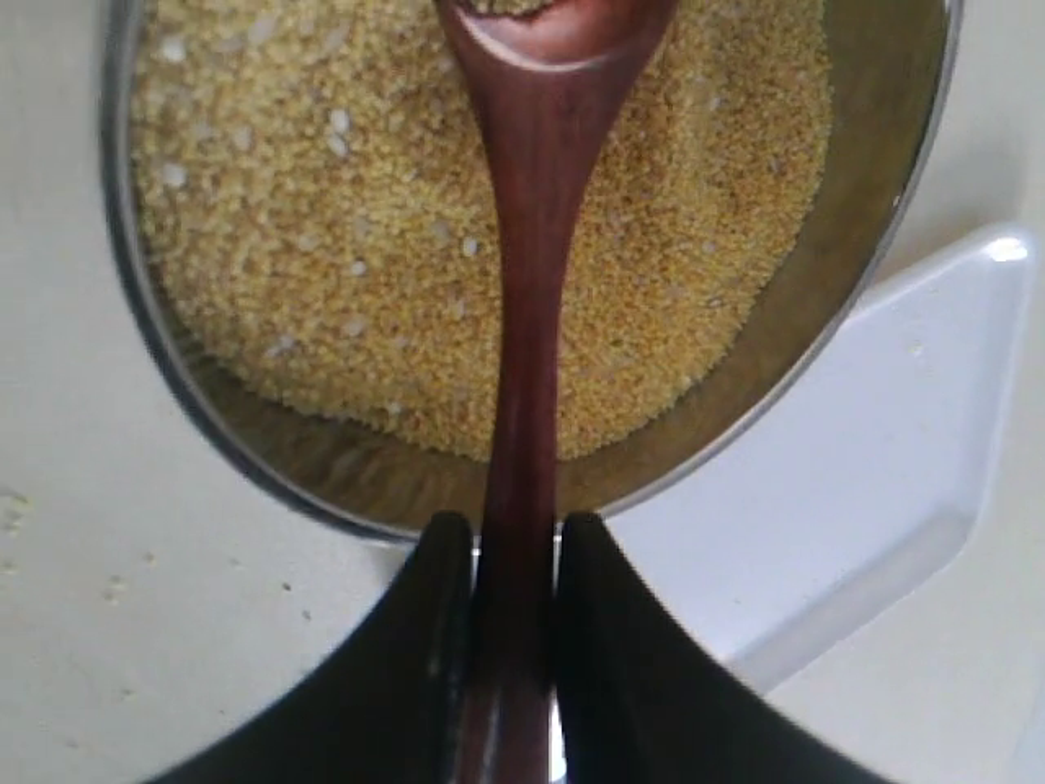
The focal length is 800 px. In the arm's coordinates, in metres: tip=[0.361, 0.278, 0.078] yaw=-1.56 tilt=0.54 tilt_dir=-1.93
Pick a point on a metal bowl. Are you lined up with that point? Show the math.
Metal bowl: at (361, 481)
Where the gripper would land: (426, 452)
Offset right in the picture: about -0.014 m
Offset up in the picture: about 0.003 m
Picture right, in the arm's axes = (cos(yaw), sin(yaw)) = (cos(-1.56), sin(-1.56)) = (0.011, -1.000)
Picture up, in the arm's axes = (-sin(yaw), cos(yaw)) = (1.000, 0.011)
Move = offset right * picture right + offset up * picture up = -0.014 * (0.011, -1.000) + 0.003 * (1.000, 0.011) = (0.003, 0.014) m
New position = tip + move = (0.361, 0.278) + (0.003, 0.014) = (0.364, 0.292) m
Distance to move = sqrt(0.003^2 + 0.014^2) = 0.014 m
Lined up (within 0.02 m)? 0.014 < 0.02, so yes
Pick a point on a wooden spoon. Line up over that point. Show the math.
Wooden spoon: at (552, 72)
Where the gripper would land: (426, 452)
Offset right in the picture: about 0.018 m
Offset up in the picture: about 0.066 m
Picture right, in the arm's axes = (cos(yaw), sin(yaw)) = (cos(-1.56), sin(-1.56)) = (0.011, -1.000)
Picture up, in the arm's axes = (-sin(yaw), cos(yaw)) = (1.000, 0.011)
Move = offset right * picture right + offset up * picture up = 0.018 * (0.011, -1.000) + 0.066 * (1.000, 0.011) = (0.066, -0.017) m
New position = tip + move = (0.361, 0.278) + (0.066, -0.017) = (0.427, 0.261) m
Distance to move = sqrt(0.066^2 + (-0.017)^2) = 0.068 m
Lined up already (within 0.02 m)? 0.068 >= 0.02, so no
